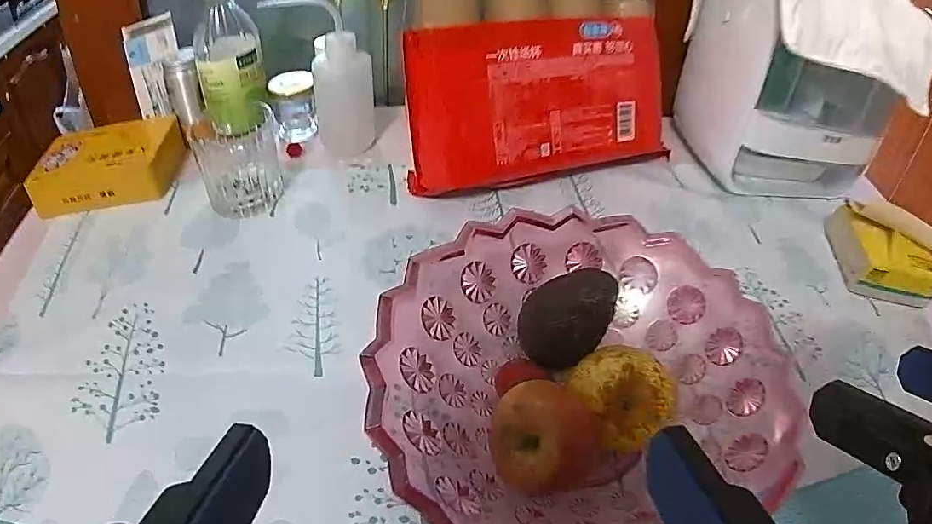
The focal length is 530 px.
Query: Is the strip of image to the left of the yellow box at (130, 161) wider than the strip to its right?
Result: No.
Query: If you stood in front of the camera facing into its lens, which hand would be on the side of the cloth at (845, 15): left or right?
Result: Left.
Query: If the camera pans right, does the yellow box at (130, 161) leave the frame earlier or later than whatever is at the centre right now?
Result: Earlier.
